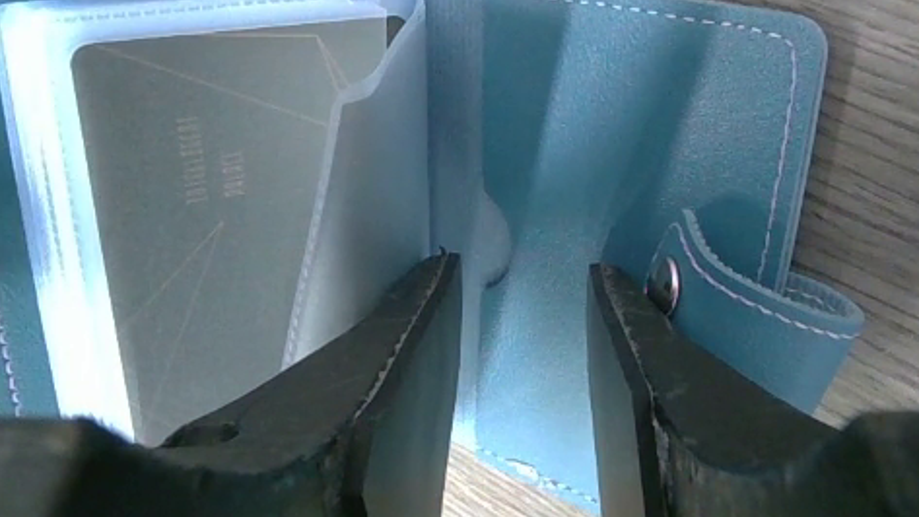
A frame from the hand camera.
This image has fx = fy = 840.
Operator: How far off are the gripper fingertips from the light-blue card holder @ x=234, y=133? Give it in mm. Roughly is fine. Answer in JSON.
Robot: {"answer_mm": 54}
